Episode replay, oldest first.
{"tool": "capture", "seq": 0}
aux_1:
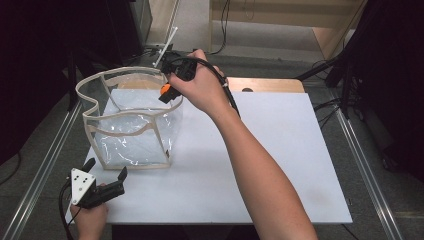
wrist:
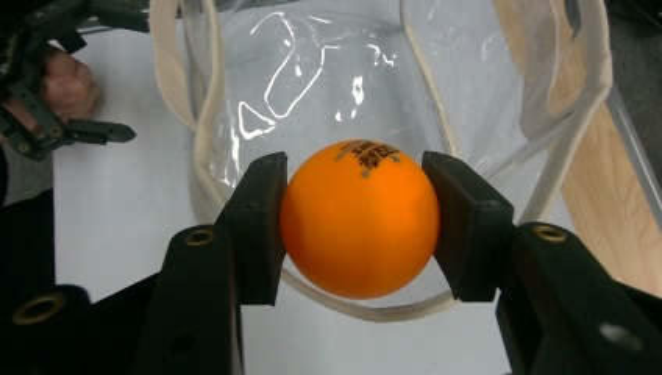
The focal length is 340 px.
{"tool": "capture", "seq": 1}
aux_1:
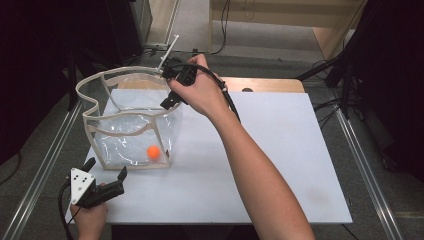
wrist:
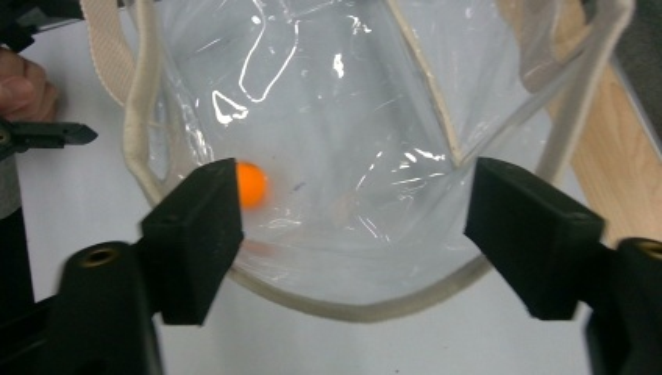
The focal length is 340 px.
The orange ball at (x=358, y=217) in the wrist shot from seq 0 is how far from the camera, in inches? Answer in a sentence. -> The distance between the lens and the orange ball at (x=358, y=217) in the wrist shot from seq 0 is 3.2 inches.
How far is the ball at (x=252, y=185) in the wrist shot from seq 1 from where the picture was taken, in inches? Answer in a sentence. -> The camera sees the ball at (x=252, y=185) in the wrist shot from seq 1 at a depth of 11.1 inches.
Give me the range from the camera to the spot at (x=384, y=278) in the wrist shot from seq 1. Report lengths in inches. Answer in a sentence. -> The estimated depth of the spot at (x=384, y=278) in the wrist shot from seq 1 from the camera is 11.7 inches.
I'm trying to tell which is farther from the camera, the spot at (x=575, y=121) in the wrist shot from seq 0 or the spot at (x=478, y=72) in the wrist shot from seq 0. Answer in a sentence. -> Comparing how far the spot at (x=575, y=121) in the wrist shot from seq 0 and the spot at (x=478, y=72) in the wrist shot from seq 0 are from the camera, the farther is the spot at (x=478, y=72) in the wrist shot from seq 0.
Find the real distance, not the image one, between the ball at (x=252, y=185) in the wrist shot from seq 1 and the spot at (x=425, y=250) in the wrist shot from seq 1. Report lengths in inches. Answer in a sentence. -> The Euclidean distance from the ball at (x=252, y=185) in the wrist shot from seq 1 to the spot at (x=425, y=250) in the wrist shot from seq 1 measures 6.4 inches.
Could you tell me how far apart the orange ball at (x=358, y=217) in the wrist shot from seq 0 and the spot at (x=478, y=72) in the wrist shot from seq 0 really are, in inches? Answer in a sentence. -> The orange ball at (x=358, y=217) in the wrist shot from seq 0 and the spot at (x=478, y=72) in the wrist shot from seq 0 sit about 13.6 inches from each other.
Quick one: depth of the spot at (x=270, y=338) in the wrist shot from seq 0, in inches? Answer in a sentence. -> Along the camera's viewing axis, the spot at (x=270, y=338) in the wrist shot from seq 0 is 12.1 inches out.
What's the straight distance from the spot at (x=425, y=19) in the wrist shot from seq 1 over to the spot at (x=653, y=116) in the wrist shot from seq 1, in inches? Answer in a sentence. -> The spot at (x=653, y=116) in the wrist shot from seq 1 lies at a distance from the spot at (x=425, y=19) in the wrist shot from seq 1 of about 46.7 inches.
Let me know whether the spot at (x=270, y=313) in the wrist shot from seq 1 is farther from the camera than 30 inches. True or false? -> False.
